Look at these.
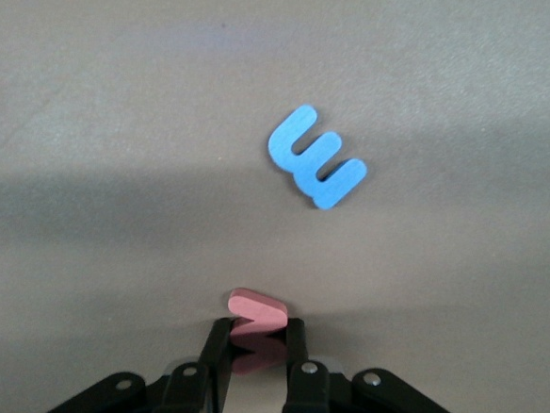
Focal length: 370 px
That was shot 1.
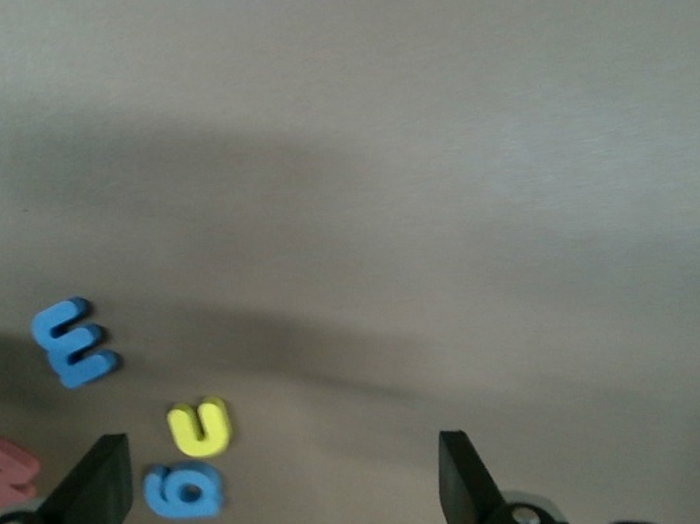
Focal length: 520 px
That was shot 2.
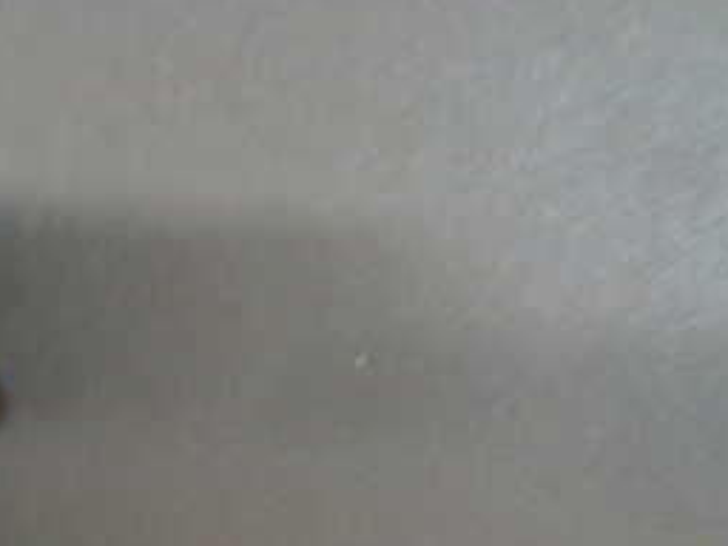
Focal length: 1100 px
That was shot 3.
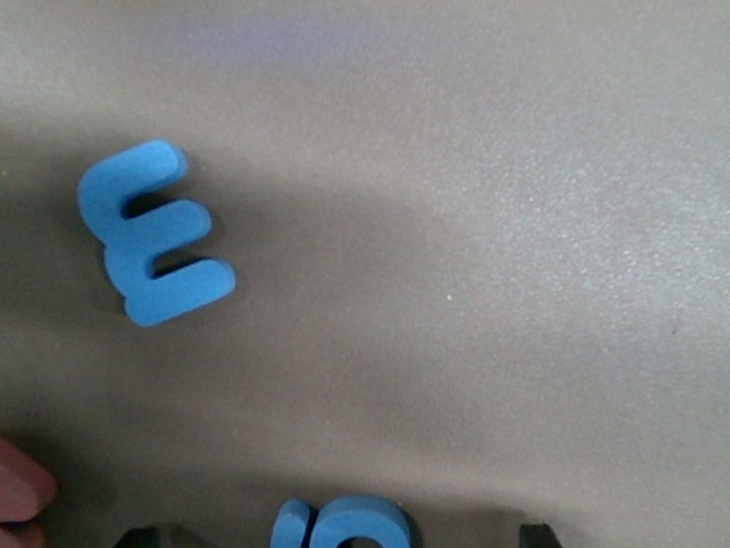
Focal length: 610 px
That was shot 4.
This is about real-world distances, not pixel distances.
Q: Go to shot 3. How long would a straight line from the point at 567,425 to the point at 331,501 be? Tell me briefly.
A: Just about 32 mm.
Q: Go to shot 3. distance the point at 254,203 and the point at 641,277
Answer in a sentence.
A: My estimate is 49 mm.
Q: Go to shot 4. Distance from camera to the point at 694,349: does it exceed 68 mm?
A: Yep.
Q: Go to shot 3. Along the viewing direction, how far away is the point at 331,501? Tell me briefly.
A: 141 mm from the camera.
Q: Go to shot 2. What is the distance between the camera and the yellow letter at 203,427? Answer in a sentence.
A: Its depth is about 238 mm.
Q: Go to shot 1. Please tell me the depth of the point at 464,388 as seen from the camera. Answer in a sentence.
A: I'd estimate 158 mm.
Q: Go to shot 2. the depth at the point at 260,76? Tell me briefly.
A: Roughly 210 mm from the viewpoint.
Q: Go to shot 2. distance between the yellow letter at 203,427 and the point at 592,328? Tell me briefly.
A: approx 179 mm
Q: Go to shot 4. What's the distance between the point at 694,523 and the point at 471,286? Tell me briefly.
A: Approximately 82 mm.
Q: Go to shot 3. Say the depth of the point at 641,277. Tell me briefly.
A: Roughly 142 mm.
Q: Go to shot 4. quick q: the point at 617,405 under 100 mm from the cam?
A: Nope.
